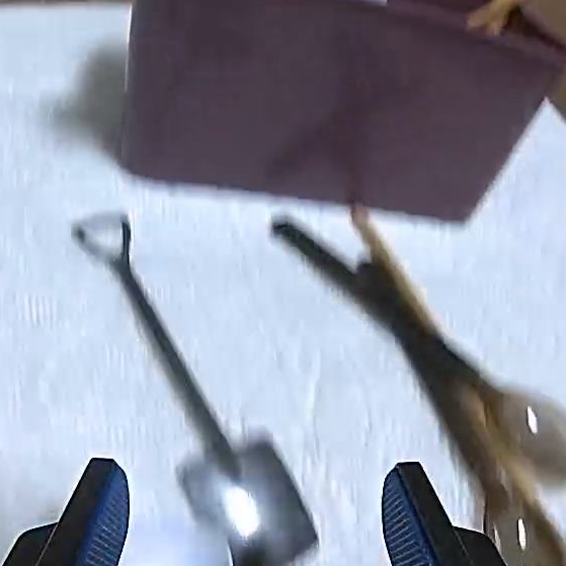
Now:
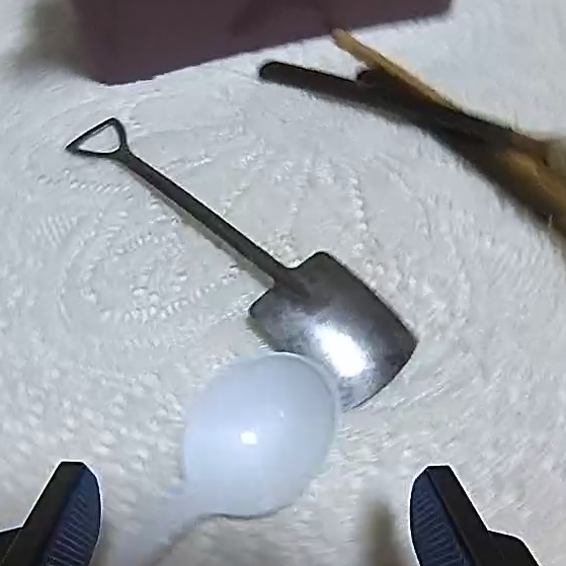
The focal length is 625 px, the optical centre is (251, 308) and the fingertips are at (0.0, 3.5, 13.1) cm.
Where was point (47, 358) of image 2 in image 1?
out of view
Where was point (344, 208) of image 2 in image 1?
[300, 394]
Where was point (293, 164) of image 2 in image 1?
[268, 333]
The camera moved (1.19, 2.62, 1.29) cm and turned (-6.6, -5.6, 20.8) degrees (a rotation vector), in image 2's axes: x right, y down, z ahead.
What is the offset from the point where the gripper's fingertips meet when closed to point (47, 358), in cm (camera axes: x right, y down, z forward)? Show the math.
Match in image 1: out of view, so can't triangulate
Depth ≈ 17.0 cm
Right of the camera ≈ -5.8 cm
Down from the camera ≈ 1.4 cm
From the fingertips = (right, down, depth) − fingertips = (-5.8, 1.4, 17.0) − (0.0, 3.5, 13.1) = (-5.8, -2.1, 3.9) cm
Between the fingers? no
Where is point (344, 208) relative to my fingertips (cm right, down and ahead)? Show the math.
Match in image 1: (300, 394)
Lens distortion: small
Corrected for the turn = (300, 394) rotated by (6.6, 5.6, -20.8) degrees = (375, 290)
Disparity in y = 290 − 208 = 82 px
Pixels from centre = 290 − 308 = -18 px
Depth = (focal length × move down − pixels from centre × move ahead) / disparity = (625 × 2.62 − (-18) × 1.29) / 82 = (1637.5 − (-23.22)) / 82 = 1660.72 / 82 = 20.3 cm
Right of the camera = (x − centre x) × depth / focal length = (344 − 251) × 20.3 / 625 = 3.0 cm
Down from the camera = (y − centre y) × depth / focal length = (208 − 308) × 20.3 / 625 = -3.2 cm
From the fingertips = (right, down, depth) − fingertips = (3.0, -3.2, 20.3) − (0.0, 3.5, 13.1) = (3.0, -6.7, 7.2) cm
Between the fingers? no
